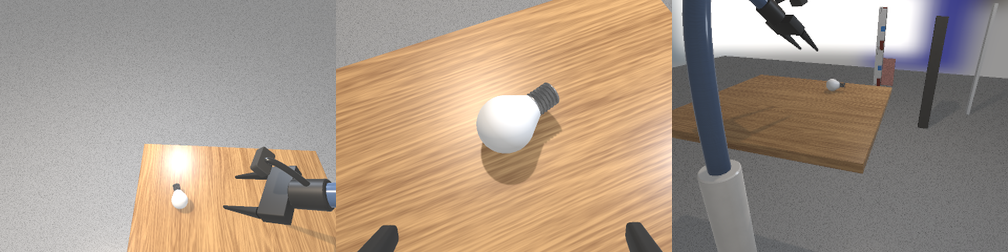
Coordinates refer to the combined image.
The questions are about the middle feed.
Looking down the gripper's axis, the fingertips are behind the bulb near (514,119) by 20 centimetres.
